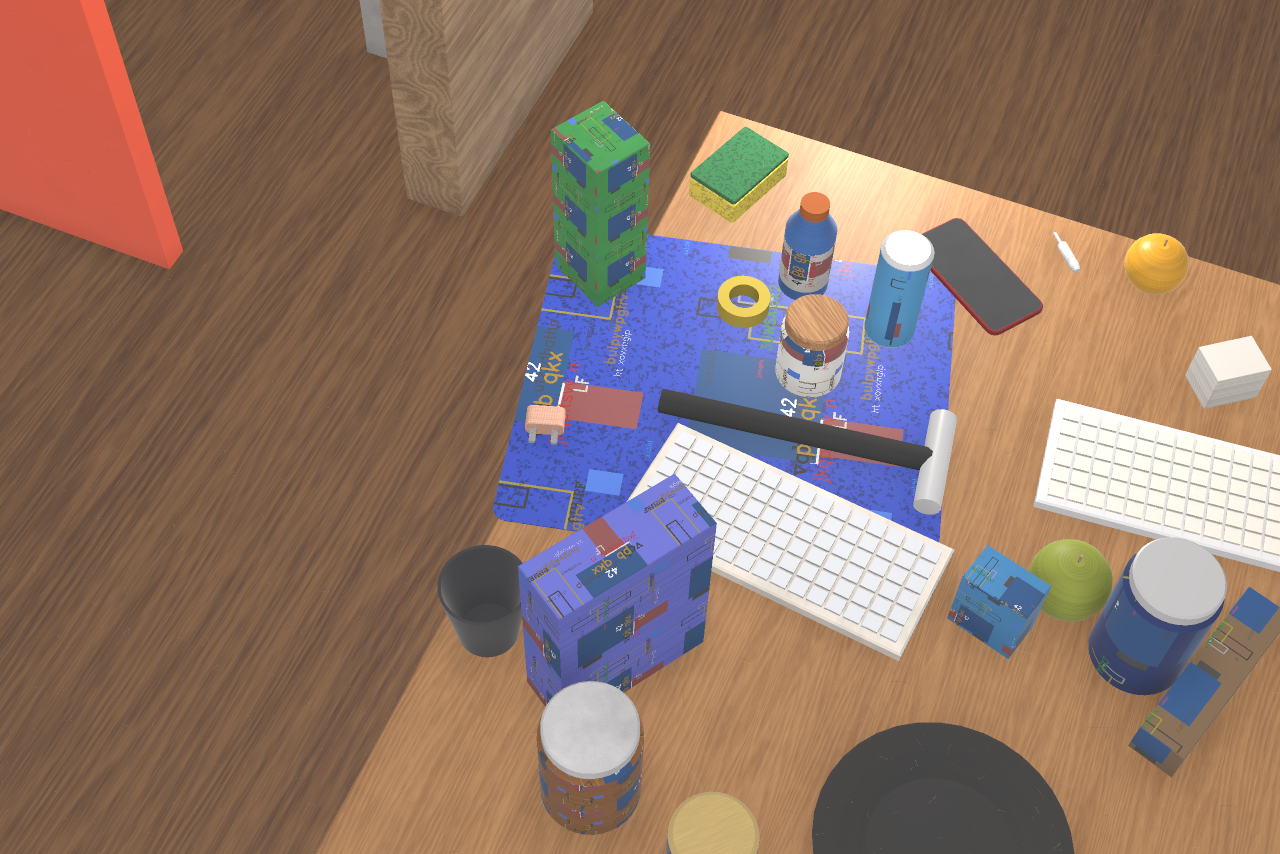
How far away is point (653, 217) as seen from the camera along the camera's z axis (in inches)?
117.32

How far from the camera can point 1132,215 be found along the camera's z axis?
300.6 centimetres

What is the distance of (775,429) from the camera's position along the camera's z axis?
5.458ft

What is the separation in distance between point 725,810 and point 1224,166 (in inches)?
84.93

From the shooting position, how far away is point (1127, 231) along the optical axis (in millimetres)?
2985

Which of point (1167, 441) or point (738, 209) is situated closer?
point (1167, 441)

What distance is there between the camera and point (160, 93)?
312.8 centimetres

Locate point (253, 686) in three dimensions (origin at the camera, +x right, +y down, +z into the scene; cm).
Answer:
(-56.9, 38.2, 245.0)

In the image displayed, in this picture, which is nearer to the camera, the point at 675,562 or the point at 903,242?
the point at 675,562

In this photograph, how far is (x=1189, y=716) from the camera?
58.12 inches

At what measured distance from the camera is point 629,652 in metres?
1.461

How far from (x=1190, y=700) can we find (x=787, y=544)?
39.0 cm

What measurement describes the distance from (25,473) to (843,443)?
1544 millimetres

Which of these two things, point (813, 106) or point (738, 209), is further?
point (813, 106)

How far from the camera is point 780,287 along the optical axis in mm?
1791

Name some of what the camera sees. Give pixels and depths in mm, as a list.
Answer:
- cup (482, 598): 1560 mm

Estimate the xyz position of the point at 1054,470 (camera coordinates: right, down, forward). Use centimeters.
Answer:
(41.0, 4.3, 164.9)

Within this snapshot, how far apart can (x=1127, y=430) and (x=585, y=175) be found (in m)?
0.601
